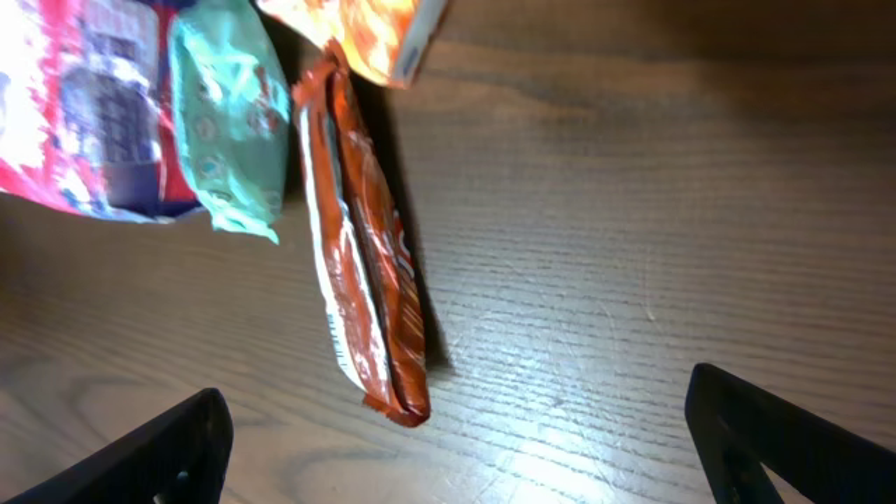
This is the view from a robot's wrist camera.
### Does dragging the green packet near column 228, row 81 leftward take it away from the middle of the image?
yes

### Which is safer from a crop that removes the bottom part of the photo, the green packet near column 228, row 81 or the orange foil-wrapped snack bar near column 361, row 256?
the green packet

